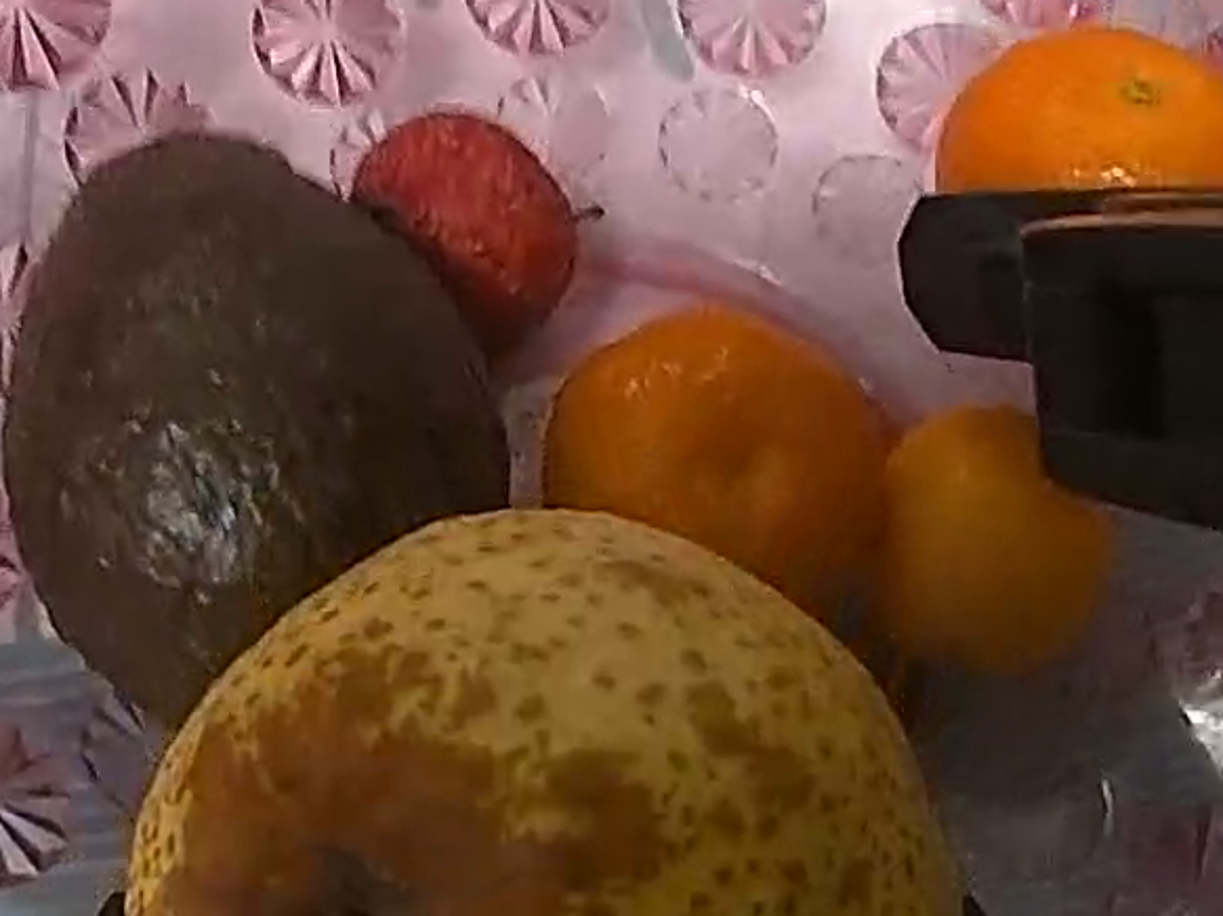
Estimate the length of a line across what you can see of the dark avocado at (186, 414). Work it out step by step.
True size: about 5.3 cm
Opposite edges: (15, 530), (419, 258)
Apparent size = sqrt((419 - 15)^2 + (530 - 258)^2) = 487 px
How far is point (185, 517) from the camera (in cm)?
12.6
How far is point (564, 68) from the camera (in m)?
0.19
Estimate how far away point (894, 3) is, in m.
0.18
